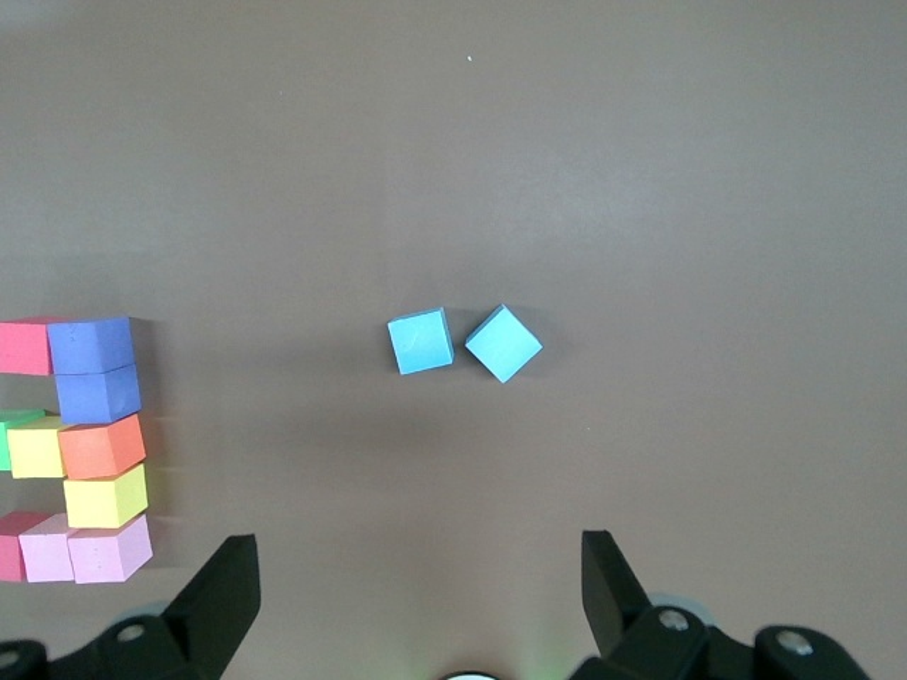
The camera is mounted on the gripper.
Query: If the light blue block at (502,343) and the orange block at (95,449) traded places, would the orange block at (95,449) then be on the right or left of the light blue block at (502,343) in the photo? Answer in JSON.
Result: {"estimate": "right"}
Query: If the carried block at (99,503) were turned to face the light blue block at (502,343), would it be facing to the right or left in the photo? Answer in JSON.
Result: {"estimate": "right"}
Query: Would rotating the camera to the left push the carried block at (99,503) further from the centre of view? Answer in JSON.
Result: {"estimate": "no"}
